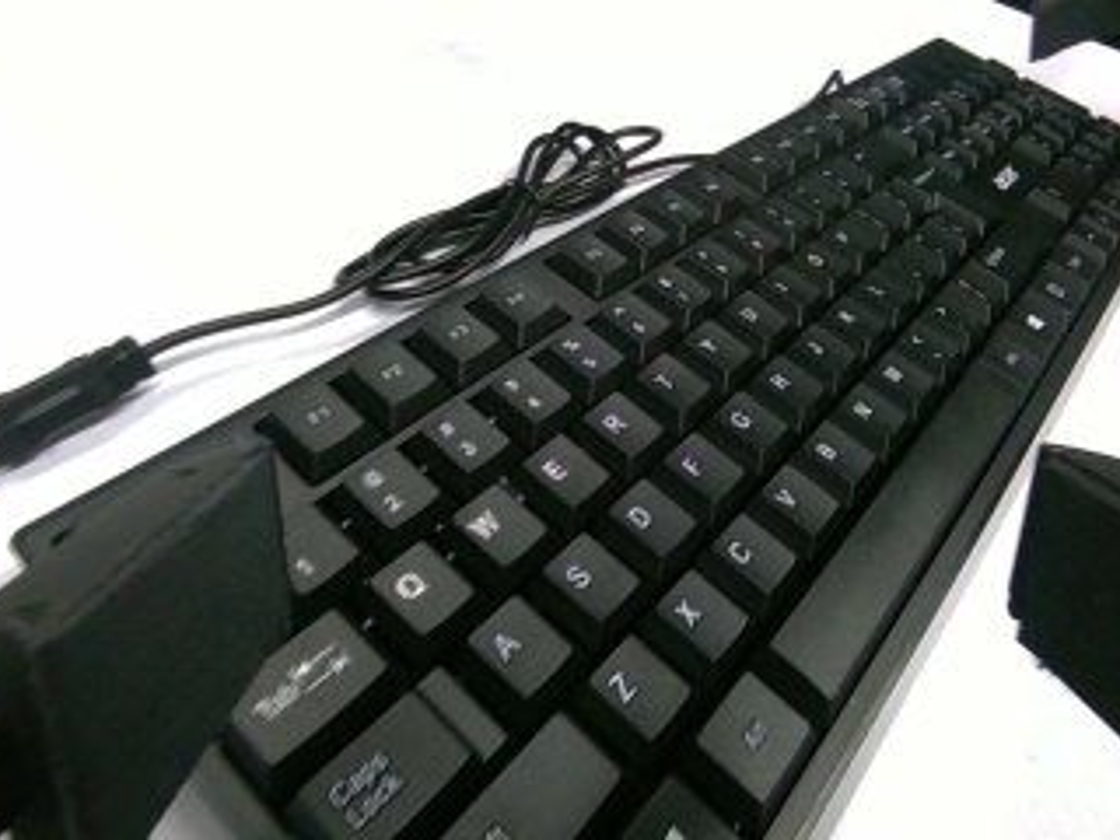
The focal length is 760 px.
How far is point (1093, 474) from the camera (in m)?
0.074
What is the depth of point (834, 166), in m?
0.259
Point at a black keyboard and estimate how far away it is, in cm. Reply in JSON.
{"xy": [645, 474], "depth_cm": 16.5}
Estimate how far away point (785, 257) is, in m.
0.225
